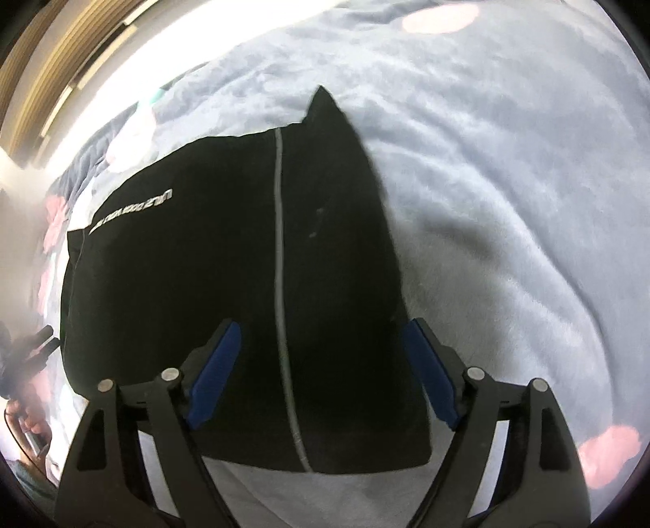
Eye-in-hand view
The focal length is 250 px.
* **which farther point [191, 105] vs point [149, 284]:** Point [191, 105].
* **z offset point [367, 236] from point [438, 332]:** 1.0in.
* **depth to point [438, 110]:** 7.1in.
